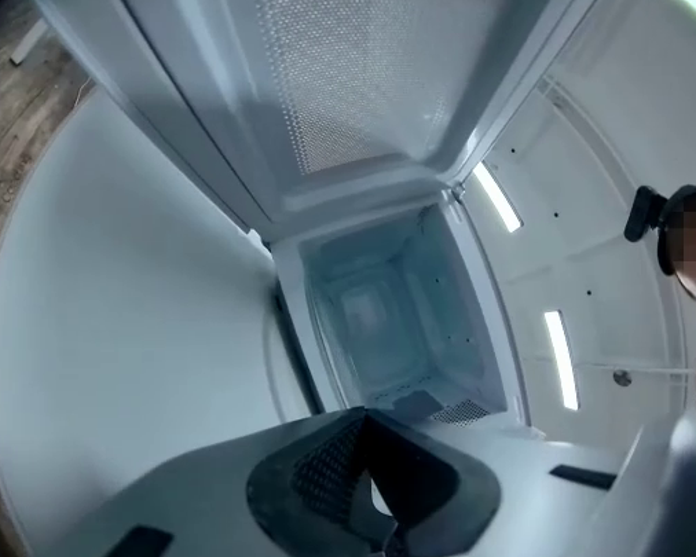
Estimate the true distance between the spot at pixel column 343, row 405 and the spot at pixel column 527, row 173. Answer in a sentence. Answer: The distance is about 330.9 cm.
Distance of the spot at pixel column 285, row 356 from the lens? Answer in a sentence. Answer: It's roughly 20.1 cm from the lens.
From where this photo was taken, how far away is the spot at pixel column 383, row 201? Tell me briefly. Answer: Looks like 21.9 cm.
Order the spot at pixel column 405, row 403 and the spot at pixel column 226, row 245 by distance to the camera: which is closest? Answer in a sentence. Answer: I'd say the spot at pixel column 226, row 245.
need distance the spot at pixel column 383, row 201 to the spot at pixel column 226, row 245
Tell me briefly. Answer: approx 15.9 cm
